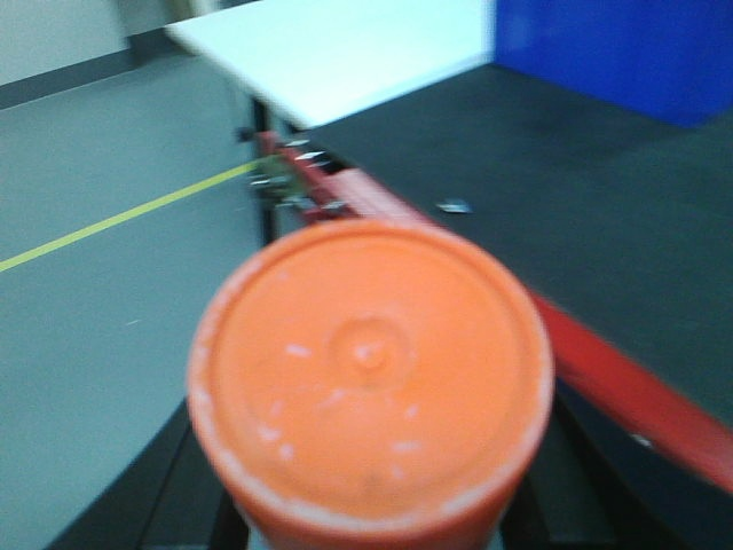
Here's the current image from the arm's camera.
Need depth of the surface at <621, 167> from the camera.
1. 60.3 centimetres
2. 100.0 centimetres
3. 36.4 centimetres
1
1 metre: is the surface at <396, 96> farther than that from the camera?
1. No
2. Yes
1
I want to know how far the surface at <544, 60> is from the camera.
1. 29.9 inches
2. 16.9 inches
1
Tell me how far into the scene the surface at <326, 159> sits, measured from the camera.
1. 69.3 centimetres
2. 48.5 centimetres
1
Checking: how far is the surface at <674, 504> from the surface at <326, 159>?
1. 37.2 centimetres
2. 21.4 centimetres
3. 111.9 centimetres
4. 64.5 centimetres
4
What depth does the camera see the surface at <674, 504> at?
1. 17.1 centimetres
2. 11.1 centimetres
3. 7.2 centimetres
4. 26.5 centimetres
3
